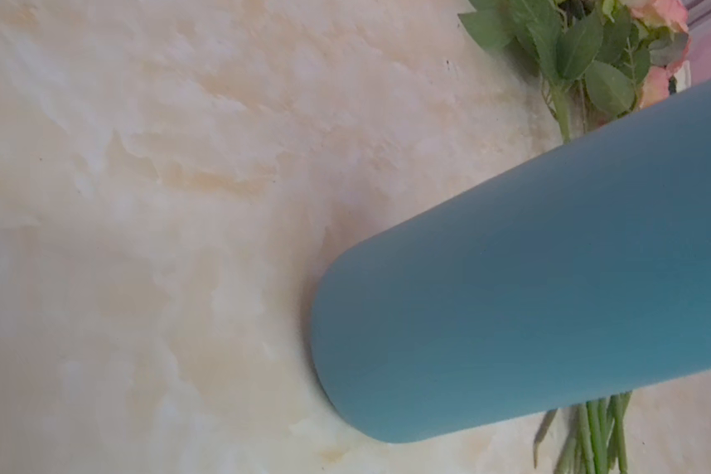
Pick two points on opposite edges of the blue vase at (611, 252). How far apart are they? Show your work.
Real span ≈ 7.8 cm
Edge pixels: (574, 141), (655, 382)
Apparent span = √((655 - 574)² + (382 - 141)²) = 254 px
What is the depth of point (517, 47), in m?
0.505
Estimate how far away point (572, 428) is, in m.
0.398
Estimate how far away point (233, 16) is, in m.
0.300
